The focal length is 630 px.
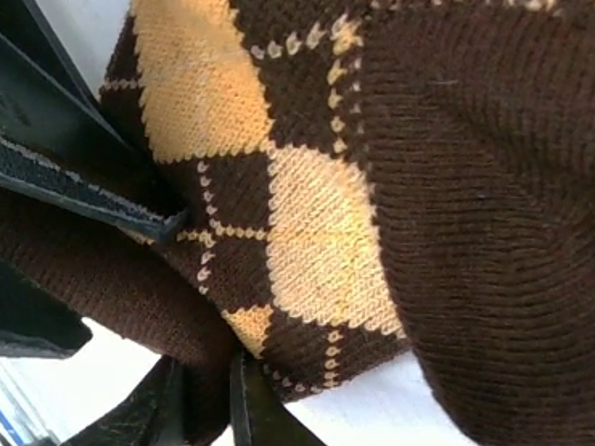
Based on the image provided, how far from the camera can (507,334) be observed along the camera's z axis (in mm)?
72

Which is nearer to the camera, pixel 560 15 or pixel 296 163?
pixel 560 15

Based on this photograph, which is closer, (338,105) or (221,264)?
(338,105)

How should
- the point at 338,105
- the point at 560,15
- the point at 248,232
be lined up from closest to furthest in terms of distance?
the point at 560,15 → the point at 338,105 → the point at 248,232

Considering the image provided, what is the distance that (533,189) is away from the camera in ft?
0.221

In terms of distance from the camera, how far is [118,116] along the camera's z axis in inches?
4.63

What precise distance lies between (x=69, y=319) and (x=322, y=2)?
0.292ft

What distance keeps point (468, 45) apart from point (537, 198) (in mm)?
17

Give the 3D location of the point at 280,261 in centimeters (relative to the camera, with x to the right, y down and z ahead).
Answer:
(-0.3, 0.7, 11.2)

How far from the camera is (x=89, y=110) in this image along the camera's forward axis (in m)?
0.119

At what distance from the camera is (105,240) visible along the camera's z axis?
0.414 feet

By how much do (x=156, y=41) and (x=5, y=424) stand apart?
29.1cm

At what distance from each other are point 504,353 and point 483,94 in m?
0.029

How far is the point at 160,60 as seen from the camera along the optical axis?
105mm

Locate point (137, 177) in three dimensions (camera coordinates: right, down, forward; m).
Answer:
(-0.029, -0.008, 0.113)

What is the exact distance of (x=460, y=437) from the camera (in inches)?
4.73

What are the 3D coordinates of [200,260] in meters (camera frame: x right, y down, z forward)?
(-0.019, 0.007, 0.119)

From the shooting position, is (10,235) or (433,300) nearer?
(433,300)

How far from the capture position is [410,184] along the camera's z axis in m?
0.074

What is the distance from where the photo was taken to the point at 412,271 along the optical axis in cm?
7.6

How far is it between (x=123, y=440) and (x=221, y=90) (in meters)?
0.056

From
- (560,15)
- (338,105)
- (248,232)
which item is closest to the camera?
(560,15)

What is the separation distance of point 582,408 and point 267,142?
0.190 ft
